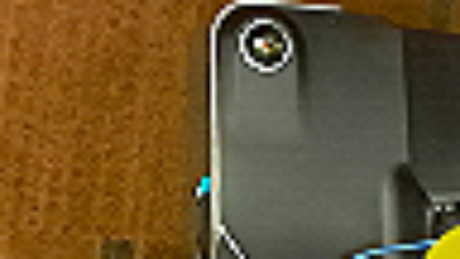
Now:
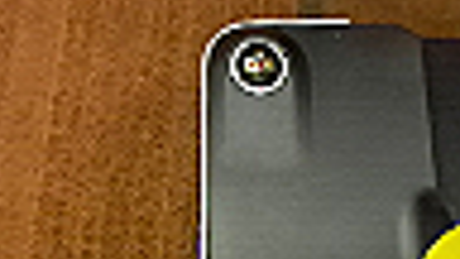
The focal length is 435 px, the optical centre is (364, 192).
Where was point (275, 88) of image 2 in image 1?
[279, 67]
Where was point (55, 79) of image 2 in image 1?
[12, 21]
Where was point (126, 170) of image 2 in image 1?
[93, 123]
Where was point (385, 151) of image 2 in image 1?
[371, 129]
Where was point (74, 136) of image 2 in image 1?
[35, 85]
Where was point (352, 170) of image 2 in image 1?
[343, 145]
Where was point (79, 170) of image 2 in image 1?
[42, 120]
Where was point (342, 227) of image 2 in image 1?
[334, 194]
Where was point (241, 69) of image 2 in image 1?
[251, 47]
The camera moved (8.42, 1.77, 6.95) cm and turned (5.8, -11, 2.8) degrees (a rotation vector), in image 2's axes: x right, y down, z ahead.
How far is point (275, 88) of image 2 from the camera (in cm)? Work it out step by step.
Same point in image 1: (279, 67)
Lens distortion: small
Corrected for the turn = (279, 67) rotated by (-5.8, 11, -2.8) degrees = (360, 118)
Disparity in x = 360 - 275 = 85 px
Pixels from centre = 360 - 364 = -4 px
Depth = (focal length * move right - pixels from centre * move ahead) / disparity = (435 * 8.42 - (-4) * 6.95) / 85 = (3662.7 - (-27.8)) / 85 = 3690.5 / 85 = 43.4 cm
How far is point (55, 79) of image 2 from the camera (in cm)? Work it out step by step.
Same point in image 1: (12, 21)
Lens distortion: small
Corrected for the turn = (12, 21) rotated by (-5.8, 11, -2.8) degrees = (135, 100)
Disparity in x = 135 - 55 = 80 px
Pixels from centre = 135 - 364 = -229 px
Depth = (focal length * move right - pixels from centre * move ahead) / disparity = (435 * 8.42 - (-229) * 6.95) / 80 = (3662.7 - (-1591.55)) / 80 = 5254.25 / 80 = 65.7 cm
